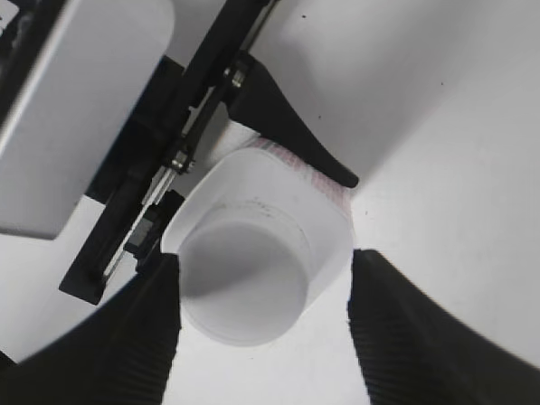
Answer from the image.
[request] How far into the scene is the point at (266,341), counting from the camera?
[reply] Around 130 millimeters.
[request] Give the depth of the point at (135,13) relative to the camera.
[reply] I'd estimate 98 millimeters.
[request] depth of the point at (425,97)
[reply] 220 millimeters or so.
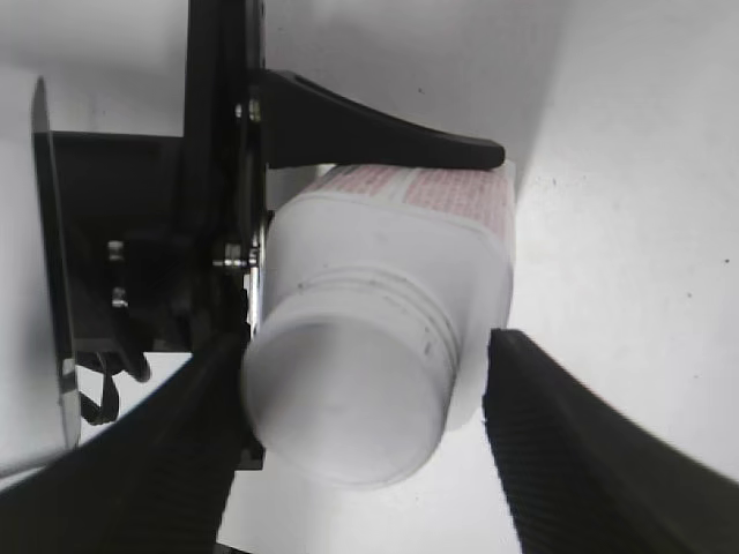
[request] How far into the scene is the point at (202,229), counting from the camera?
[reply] Around 145 millimeters.
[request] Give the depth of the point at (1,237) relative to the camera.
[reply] I'd estimate 88 millimeters.
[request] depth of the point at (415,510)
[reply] 272 millimeters or so.
